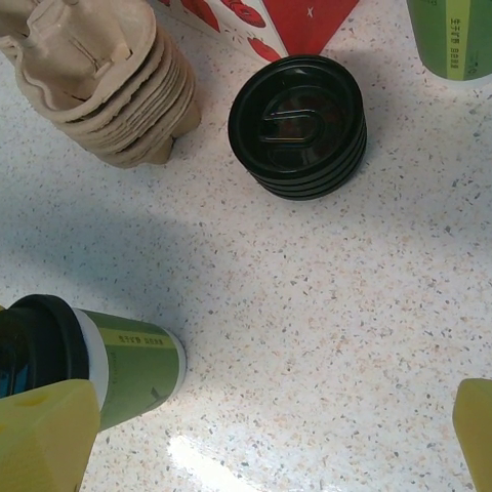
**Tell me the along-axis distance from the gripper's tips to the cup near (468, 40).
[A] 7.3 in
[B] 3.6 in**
A

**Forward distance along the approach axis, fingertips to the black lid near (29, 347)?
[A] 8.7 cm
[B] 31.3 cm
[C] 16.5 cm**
A

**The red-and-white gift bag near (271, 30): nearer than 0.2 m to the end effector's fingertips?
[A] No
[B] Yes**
A

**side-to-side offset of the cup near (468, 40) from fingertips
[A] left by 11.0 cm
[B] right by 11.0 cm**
B

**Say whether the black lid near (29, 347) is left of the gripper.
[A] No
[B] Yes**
B

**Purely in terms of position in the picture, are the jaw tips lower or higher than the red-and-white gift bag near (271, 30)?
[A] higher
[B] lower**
B

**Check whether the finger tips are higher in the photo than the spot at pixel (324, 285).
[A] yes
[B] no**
B

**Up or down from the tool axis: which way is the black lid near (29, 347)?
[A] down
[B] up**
A

